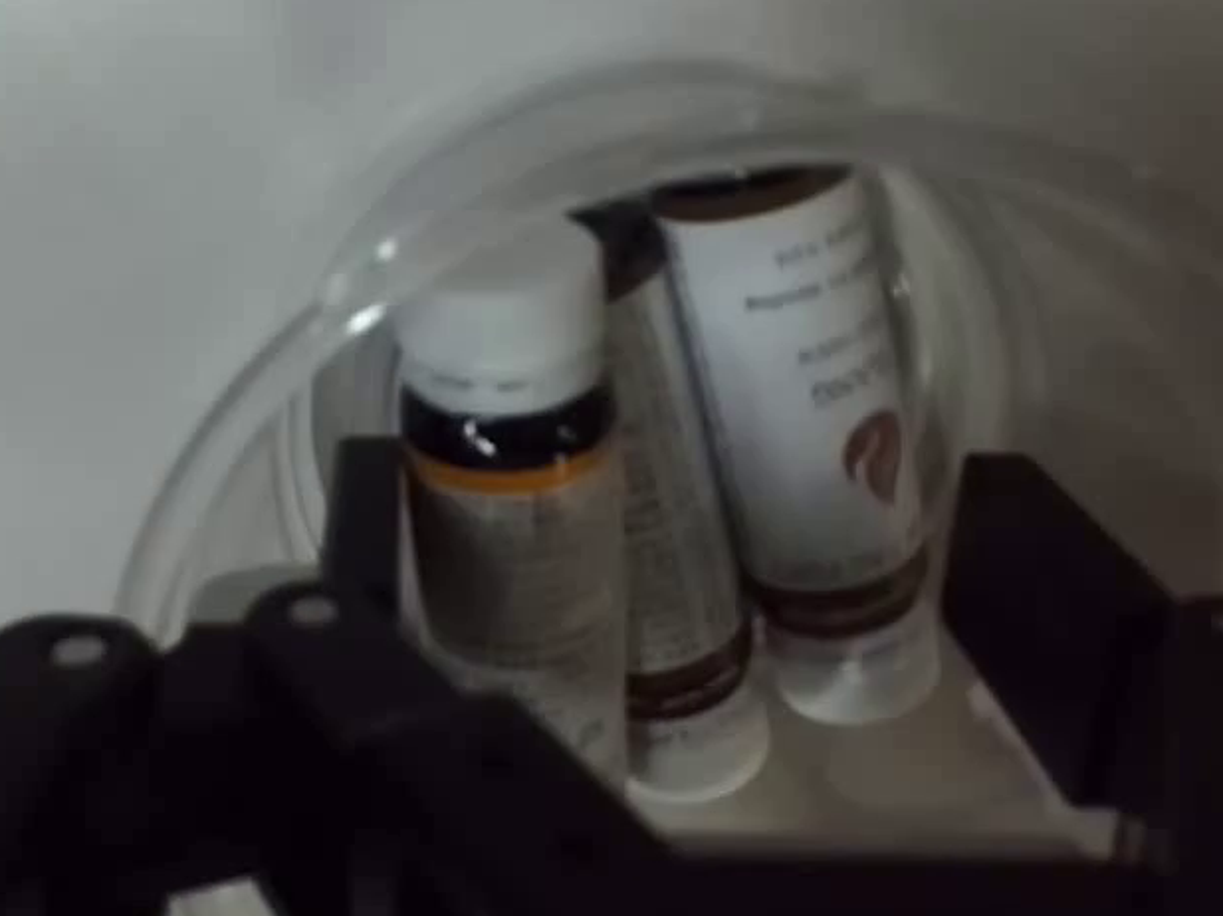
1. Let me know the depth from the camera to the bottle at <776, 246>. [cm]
15.8 cm
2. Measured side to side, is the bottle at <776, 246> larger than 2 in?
No
